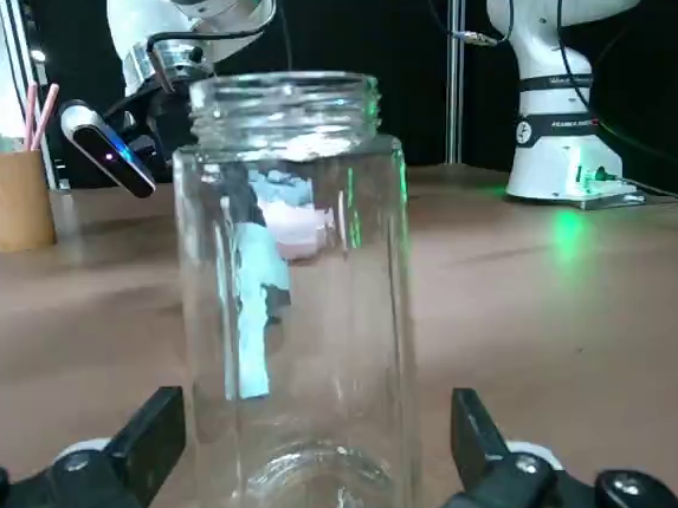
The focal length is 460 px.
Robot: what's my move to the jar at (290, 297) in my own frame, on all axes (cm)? Left 0.6 cm, up 4.1 cm and back 2.8 cm.
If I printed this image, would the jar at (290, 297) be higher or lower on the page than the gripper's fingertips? Higher.
